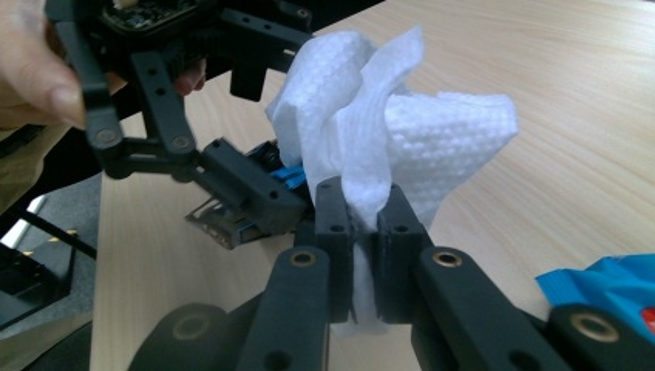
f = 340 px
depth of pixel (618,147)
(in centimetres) 24cm
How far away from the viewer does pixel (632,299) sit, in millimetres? 127mm
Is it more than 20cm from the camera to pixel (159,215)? yes
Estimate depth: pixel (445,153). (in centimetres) 10cm
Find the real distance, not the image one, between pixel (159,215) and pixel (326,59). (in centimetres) 25cm
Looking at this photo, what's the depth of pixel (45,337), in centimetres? 33cm
